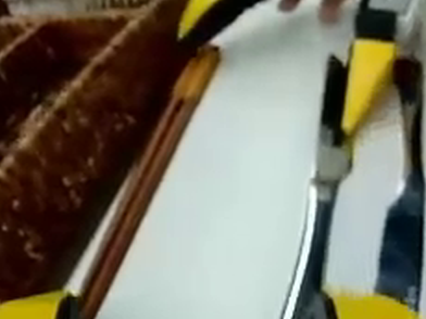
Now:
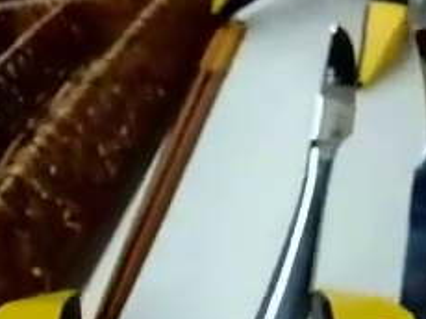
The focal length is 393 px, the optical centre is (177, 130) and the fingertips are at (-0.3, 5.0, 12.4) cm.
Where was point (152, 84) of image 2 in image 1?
[121, 113]
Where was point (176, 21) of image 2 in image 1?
[147, 48]
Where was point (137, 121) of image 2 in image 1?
[105, 151]
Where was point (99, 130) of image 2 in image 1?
[65, 160]
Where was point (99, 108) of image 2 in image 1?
[64, 138]
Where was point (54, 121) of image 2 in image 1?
[16, 151]
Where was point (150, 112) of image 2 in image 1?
[117, 142]
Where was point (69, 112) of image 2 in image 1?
[32, 142]
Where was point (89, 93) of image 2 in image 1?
[53, 124]
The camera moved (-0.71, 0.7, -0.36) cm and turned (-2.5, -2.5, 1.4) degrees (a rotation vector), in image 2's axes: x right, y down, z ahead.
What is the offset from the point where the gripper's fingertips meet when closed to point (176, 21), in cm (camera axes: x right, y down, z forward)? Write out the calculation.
Match in image 1: (147, 48)
Lens distortion: too large to triangulate
Estimated depth ~ 21.4 cm
Right of the camera ~ 0.0 cm
Down from the camera ~ -6.1 cm
From the fingertips = (right, down, depth) - fingertips = (0.0, -6.1, 21.4) - (-0.3, 5.0, 12.4) = (0.3, -11.1, 9.0) cm
Between the fingers? no
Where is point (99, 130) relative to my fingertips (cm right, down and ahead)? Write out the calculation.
Match in image 1: (65, 160)
Lens distortion: too large to triangulate
Estimated depth ~ 16.2 cm
Right of the camera = (x - centre x) * depth / focal length = (99 - 177) * 16.2 / 393 = -3.2 cm
Down from the camera = (y - centre y) * depth / focal length = (130 - 130) * 16.2 / 393 = 0.0 cm
From the fingertips = (right, down, depth) - fingertips = (-3.2, 0.0, 16.2) - (-0.3, 5.0, 12.4) = (-2.9, -5.0, 3.8) cm
Between the fingers? no
